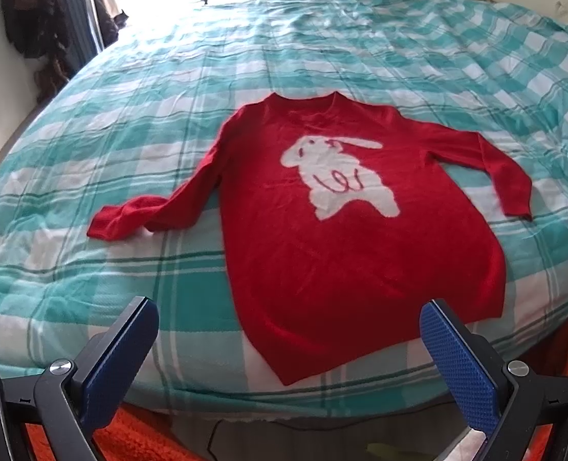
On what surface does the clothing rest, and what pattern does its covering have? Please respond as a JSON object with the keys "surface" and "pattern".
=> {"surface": "bed", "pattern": "checked"}
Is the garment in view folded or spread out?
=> Spread out
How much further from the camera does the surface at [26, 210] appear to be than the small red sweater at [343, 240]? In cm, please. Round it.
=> around 7 cm
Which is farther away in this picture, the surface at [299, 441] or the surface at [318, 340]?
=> the surface at [299, 441]
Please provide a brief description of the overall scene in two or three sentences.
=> A red long-sleeved sweater with a white animal design on its front is laid out on a bed covered with a teal and white checked cloth. Two gripper fingers with blue pads are visible at the lower left and lower right. Some dark items can be seen in the background at the upper left, and fluffy orange-red material is visible along the bottom.
